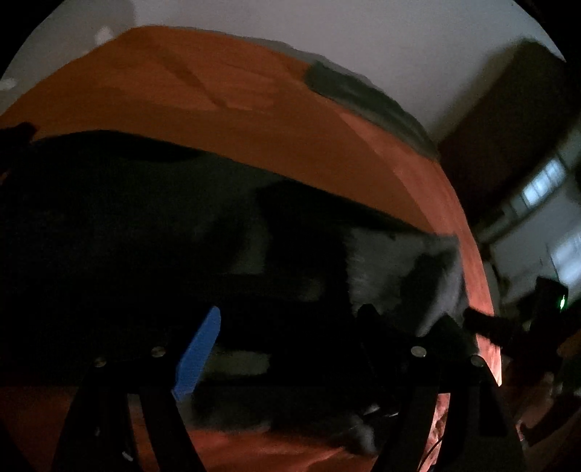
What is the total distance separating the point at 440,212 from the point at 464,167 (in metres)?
0.987

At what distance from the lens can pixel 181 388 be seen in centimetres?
6.0

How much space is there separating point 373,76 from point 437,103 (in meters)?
0.436

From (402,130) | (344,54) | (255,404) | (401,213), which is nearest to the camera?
(255,404)

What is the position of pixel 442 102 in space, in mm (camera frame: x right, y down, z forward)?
(902, -835, 888)

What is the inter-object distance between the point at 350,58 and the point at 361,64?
63 mm

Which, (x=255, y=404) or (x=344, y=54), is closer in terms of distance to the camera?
(x=255, y=404)

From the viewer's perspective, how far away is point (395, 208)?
0.340 metres

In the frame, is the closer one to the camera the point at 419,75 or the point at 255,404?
the point at 255,404

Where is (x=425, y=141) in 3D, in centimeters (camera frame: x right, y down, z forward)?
(45.5, -34.4, 59.3)

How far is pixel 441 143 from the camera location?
1.123m

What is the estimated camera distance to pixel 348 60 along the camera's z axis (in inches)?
31.43

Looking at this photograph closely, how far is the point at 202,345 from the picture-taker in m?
0.090

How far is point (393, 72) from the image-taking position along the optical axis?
2.658 feet

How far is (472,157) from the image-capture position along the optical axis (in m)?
0.917

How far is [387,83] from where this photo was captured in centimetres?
87.7

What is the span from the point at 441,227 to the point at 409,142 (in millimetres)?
330
